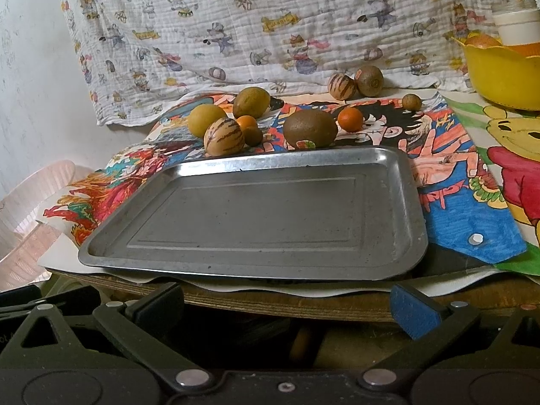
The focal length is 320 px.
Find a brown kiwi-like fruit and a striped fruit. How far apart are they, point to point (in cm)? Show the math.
Brown kiwi-like fruit: at (309, 129), depth ≈ 35.3 cm
Striped fruit: at (224, 136), depth ≈ 38.6 cm
Offset across the image ≈ 10.4 cm
Depth offset = 38.6 - 35.3 = 3.3 cm
Straight-line distance = sqrt(offset across the image^2 + depth offset^2) = sqrt(10.4^2 + 3.3^2) = 10.9 cm
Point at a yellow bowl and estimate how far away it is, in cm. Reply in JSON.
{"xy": [518, 74], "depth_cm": 32.7}
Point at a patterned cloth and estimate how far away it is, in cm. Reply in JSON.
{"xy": [274, 0], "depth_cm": 49.5}
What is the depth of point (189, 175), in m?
0.395
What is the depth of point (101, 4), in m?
0.558
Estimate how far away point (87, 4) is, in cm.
56.1
